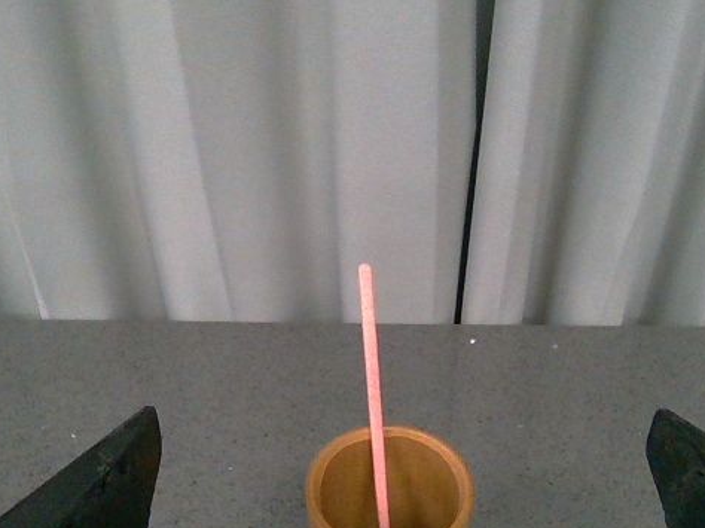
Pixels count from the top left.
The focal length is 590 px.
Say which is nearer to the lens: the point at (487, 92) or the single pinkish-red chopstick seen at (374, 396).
the single pinkish-red chopstick seen at (374, 396)
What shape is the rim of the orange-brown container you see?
The rim is round.
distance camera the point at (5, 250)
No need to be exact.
67 centimeters
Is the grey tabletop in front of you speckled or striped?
Speckled
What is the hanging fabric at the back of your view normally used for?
It is a curtain, normally used to cover a window or screen off an area.
